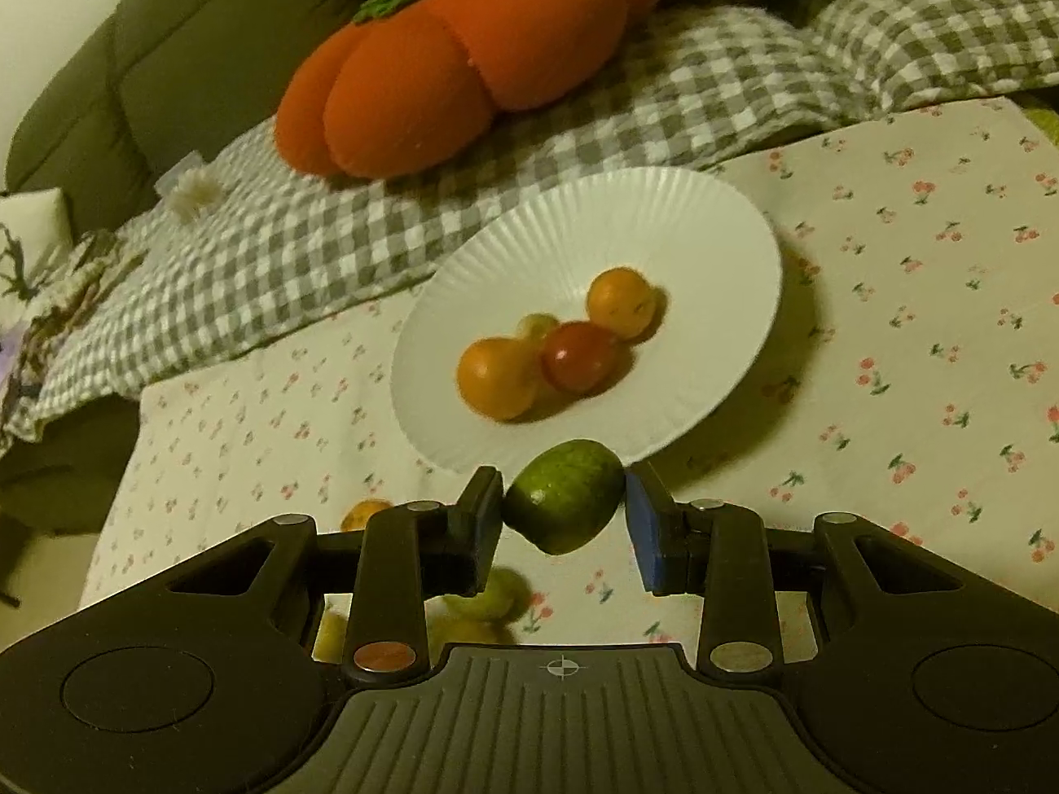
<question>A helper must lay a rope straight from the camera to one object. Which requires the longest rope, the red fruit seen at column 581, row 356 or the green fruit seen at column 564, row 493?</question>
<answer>the red fruit</answer>
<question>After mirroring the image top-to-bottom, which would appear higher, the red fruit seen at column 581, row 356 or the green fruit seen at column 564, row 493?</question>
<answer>the green fruit</answer>
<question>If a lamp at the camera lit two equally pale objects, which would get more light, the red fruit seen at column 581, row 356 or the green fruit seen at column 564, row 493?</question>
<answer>the green fruit</answer>
